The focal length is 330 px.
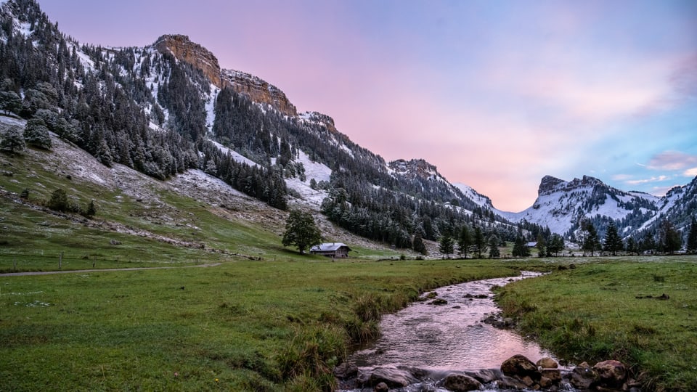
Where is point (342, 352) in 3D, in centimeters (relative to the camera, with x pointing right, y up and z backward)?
(-36, -915, -1917)

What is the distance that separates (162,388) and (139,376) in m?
1.16

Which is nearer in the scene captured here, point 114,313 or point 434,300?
point 114,313

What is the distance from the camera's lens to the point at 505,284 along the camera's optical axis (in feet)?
166

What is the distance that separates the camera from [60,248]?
54.6m

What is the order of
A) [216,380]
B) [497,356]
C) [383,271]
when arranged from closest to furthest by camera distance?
[216,380], [497,356], [383,271]

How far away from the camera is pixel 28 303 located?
21891 millimetres

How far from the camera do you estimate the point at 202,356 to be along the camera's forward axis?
14.2 meters

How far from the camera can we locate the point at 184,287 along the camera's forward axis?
31.6 metres

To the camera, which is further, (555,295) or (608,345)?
(555,295)

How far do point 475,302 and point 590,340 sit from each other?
755 inches

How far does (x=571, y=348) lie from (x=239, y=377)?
18560 millimetres

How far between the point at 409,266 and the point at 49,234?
7184cm

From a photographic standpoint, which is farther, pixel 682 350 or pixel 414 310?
pixel 414 310

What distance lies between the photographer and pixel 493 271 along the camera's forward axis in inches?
2940

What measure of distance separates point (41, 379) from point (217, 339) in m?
6.74

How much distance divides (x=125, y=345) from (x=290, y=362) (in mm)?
7252

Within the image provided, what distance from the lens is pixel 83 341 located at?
14742 millimetres

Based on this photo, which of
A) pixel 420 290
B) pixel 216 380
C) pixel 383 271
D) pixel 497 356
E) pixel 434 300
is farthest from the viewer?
pixel 383 271

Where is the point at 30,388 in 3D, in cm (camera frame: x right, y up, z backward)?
(-1004, -606, -1034)

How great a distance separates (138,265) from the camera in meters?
51.5

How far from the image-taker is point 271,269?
175 ft

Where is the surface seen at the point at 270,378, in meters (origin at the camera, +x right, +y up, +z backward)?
(-3.43, -8.02, -14.39)
